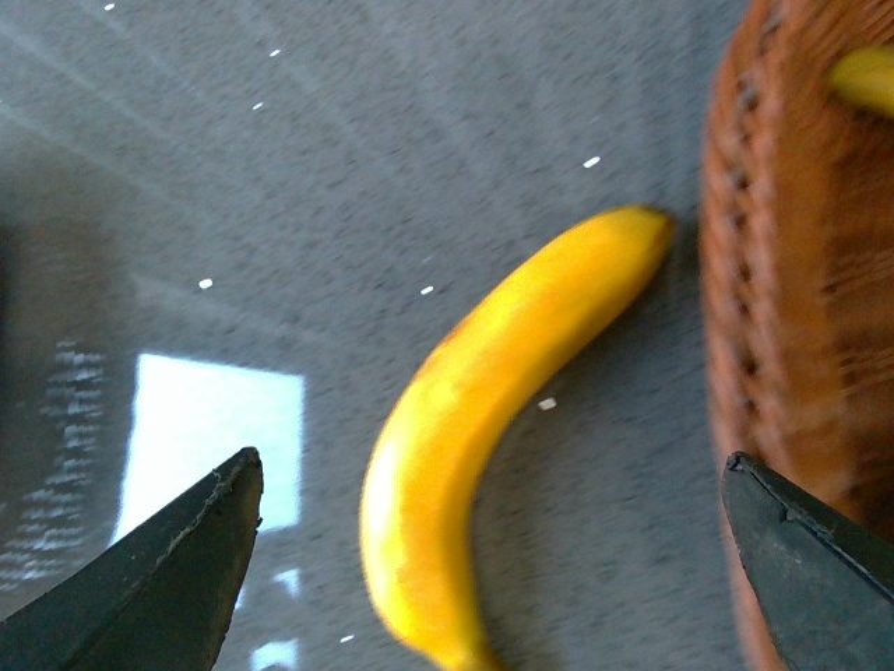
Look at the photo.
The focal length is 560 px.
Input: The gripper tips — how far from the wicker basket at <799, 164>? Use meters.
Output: 0.141 meters
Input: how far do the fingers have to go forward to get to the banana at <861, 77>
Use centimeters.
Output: 10.5 centimeters
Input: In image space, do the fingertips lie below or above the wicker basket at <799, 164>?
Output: below
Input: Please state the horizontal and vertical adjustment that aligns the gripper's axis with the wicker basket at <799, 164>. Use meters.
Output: 0.098 meters to the right; 0.033 meters up
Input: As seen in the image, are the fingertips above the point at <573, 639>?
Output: yes
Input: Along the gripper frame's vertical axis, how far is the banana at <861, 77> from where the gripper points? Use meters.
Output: 0.056 meters up
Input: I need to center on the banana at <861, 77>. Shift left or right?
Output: right
